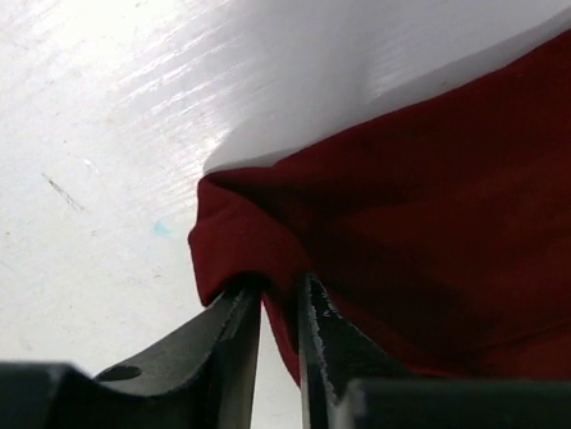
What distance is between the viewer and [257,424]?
0.242m

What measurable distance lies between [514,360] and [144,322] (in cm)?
15.1

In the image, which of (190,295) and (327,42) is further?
(190,295)

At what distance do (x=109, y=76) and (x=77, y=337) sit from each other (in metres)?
0.117

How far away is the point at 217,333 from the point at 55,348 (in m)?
0.151

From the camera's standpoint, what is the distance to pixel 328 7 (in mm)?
132

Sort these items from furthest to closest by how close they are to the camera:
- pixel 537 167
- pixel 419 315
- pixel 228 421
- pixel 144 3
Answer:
pixel 419 315
pixel 537 167
pixel 144 3
pixel 228 421

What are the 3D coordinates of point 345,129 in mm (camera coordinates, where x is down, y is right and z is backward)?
(-26, 18, -152)

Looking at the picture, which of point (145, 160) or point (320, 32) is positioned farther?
point (145, 160)

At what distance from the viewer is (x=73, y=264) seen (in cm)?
18.7

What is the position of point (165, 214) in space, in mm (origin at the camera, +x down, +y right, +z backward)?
(0, -41, -172)

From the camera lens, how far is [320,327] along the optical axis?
0.098 m

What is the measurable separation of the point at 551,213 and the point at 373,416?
155 millimetres

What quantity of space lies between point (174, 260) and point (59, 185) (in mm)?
47

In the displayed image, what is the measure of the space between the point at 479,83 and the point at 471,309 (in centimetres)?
8.7

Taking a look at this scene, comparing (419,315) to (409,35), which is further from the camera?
(419,315)

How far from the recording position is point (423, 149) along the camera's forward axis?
0.499 feet

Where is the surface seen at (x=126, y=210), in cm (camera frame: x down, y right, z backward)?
(-0.1, -5.4, -17.2)

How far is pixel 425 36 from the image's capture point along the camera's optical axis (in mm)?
136

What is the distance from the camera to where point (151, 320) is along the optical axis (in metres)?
0.203

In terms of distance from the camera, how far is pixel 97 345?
0.213 metres

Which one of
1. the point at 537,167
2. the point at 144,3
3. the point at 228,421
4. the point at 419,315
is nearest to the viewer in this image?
the point at 228,421

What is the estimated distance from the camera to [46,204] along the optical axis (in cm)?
17.2
